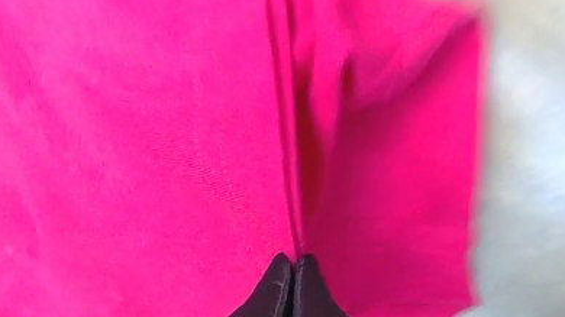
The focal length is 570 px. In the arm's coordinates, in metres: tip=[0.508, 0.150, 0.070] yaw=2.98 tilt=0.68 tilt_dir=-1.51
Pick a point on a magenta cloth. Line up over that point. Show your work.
Magenta cloth: pixel (116, 102)
Going straight down, the gripper lands at: (319, 230)
Error right in the image: about -0.069 m
Error up in the image: about 0.040 m
Image right, in the arm's axes = (cos(yaw), sin(yaw)) = (cos(2.98), sin(2.98)) = (-0.987, 0.161)
Image up, in the arm's axes = (-sin(yaw), cos(yaw)) = (-0.161, -0.987)
Move = error right * image right + error up * image up = -0.069 * (-0.987, 0.161) + 0.040 * (-0.161, -0.987) = (0.062, -0.051) m
Target = tip + move = (0.508, 0.150) + (0.062, -0.051) = (0.570, 0.099) m
Distance to move = sqrt(0.062^2 + (-0.051)^2) = 0.080 m
Lined up already (within 0.02 m)? 0.080 >= 0.02, so no
